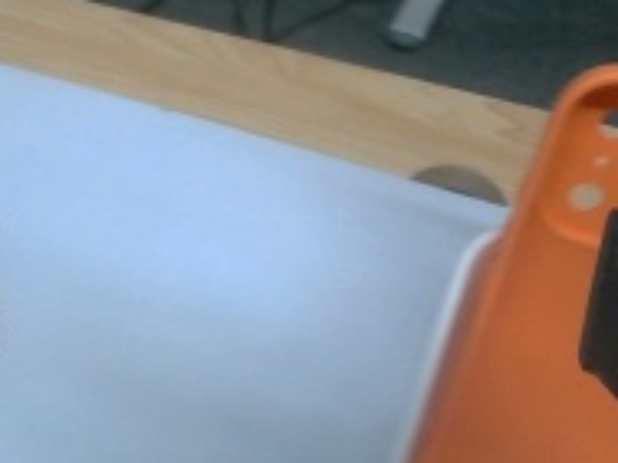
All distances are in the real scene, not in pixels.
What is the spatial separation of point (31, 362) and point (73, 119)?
14.1 cm

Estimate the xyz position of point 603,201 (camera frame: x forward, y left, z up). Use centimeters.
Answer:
(19.1, -7.3, 0.8)

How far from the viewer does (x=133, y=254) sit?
1.005 ft

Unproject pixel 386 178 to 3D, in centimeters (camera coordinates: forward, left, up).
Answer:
(34.2, -3.5, 2.5)

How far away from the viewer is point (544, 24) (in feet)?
4.941

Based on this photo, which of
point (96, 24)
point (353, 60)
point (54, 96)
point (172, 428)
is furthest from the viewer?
point (353, 60)

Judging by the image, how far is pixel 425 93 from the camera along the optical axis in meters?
0.414

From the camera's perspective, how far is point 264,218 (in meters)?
0.323

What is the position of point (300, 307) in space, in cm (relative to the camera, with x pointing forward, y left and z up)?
(29.5, 0.4, -3.1)

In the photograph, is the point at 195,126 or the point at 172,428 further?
the point at 195,126

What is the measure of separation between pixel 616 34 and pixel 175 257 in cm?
141.8

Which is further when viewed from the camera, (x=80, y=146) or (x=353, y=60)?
(x=353, y=60)

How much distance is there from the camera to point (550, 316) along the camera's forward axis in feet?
0.672

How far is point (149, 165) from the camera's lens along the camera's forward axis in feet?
1.115

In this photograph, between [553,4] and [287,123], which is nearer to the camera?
[287,123]

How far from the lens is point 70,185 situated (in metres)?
0.329

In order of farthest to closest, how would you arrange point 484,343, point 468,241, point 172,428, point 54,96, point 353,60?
point 353,60 → point 54,96 → point 468,241 → point 172,428 → point 484,343

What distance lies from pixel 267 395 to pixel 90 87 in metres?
0.225

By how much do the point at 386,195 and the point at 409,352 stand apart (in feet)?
0.267

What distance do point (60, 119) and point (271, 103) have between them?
0.381ft

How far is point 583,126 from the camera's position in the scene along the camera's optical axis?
0.598 ft

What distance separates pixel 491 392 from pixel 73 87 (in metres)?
0.270

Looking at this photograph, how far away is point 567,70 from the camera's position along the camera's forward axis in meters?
1.416
